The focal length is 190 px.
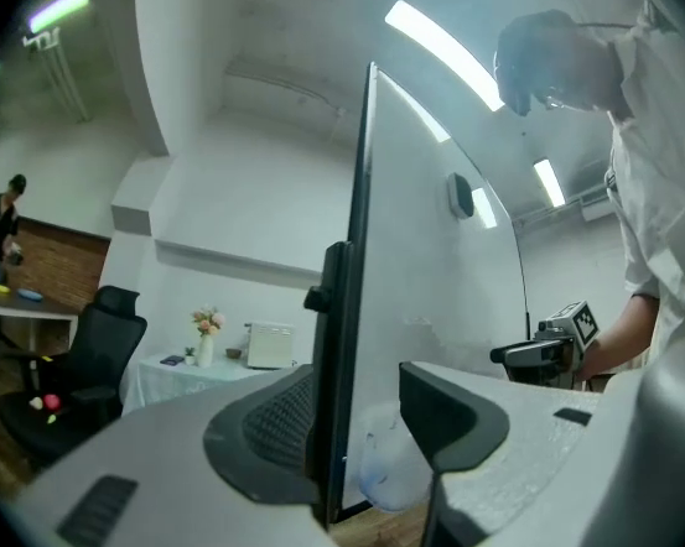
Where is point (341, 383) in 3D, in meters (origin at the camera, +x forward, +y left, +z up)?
(0.151, 0.002, -0.097)

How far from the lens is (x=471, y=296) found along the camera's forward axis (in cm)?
33.8

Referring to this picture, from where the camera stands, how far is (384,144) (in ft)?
0.888

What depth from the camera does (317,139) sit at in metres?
1.931

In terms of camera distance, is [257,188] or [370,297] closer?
[370,297]

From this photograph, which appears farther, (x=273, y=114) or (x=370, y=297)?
(x=273, y=114)

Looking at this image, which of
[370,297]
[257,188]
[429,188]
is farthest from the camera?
[257,188]

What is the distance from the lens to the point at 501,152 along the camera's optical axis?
6.057 feet

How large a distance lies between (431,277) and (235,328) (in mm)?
1509

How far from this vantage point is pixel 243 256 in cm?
142.2

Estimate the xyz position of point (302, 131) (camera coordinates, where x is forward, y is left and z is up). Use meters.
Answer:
(1.870, 0.482, 1.646)

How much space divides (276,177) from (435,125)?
5.184 feet

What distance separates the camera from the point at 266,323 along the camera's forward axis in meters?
0.989

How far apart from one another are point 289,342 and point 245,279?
0.728m

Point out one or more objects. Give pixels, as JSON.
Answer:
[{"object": "black office chair", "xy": [93, 355]}]

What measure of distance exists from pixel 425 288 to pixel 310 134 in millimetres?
2395

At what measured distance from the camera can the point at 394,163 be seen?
272mm

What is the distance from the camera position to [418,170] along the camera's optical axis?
308 millimetres
